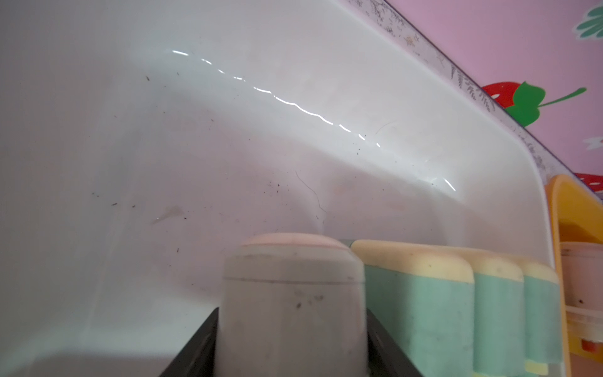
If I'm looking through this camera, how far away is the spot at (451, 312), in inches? Somewhere near 4.1 inches.
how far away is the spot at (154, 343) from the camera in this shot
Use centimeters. Roughly 11.5 centimeters from the viewpoint.
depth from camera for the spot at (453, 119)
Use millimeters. The depth is 180 millimeters.
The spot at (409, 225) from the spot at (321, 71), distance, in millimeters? About 158 millimeters apart.
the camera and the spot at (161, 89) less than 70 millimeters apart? no
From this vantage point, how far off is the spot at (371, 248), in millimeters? Approximately 124 millimeters.
